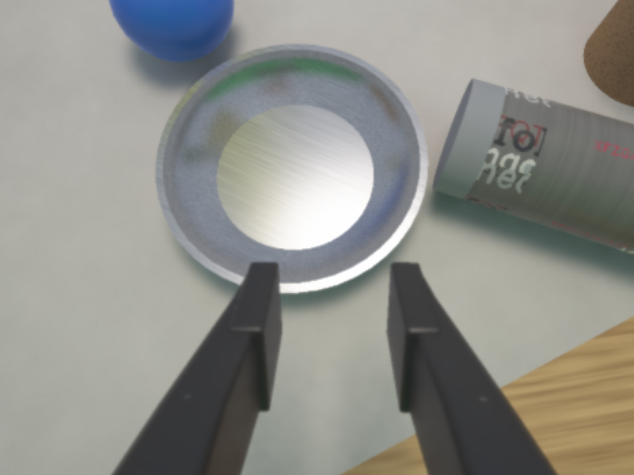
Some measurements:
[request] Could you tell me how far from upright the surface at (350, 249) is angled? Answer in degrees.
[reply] About 54 deg
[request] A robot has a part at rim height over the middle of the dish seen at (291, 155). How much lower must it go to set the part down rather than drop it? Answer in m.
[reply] About 0.02 m
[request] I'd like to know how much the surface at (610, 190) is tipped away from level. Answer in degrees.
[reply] About 37 deg
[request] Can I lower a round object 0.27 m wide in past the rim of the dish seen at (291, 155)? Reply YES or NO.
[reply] NO
